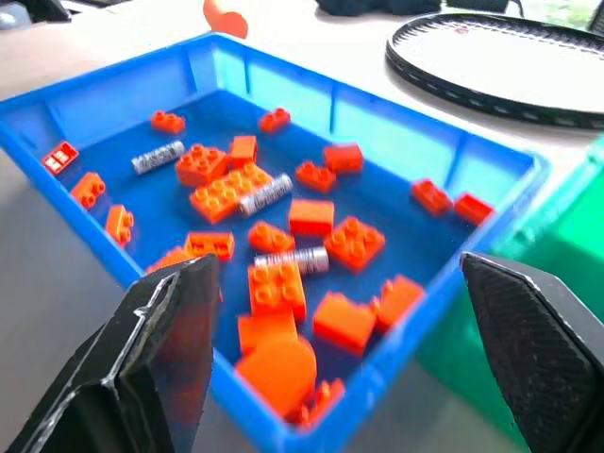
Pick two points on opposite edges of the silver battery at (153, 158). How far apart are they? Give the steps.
True size ≈ 4.4 cm
Opposite edges: (134, 167), (183, 146)
Size in pixels = √((183 − 134)² + (167 − 146)²) = 53 px
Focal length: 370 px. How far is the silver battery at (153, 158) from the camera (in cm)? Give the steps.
Distance from the camera = focal length × true size / size in pixels = 370 × 4.4 / 53 = 30.7 cm
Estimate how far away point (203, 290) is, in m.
0.085
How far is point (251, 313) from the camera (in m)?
0.199
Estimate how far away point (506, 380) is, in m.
0.078
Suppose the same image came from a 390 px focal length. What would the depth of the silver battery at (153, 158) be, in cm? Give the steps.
Distance from the camera = focal length × true size / size in pixels = 390 × 4.4 / 53 = 32.4 cm
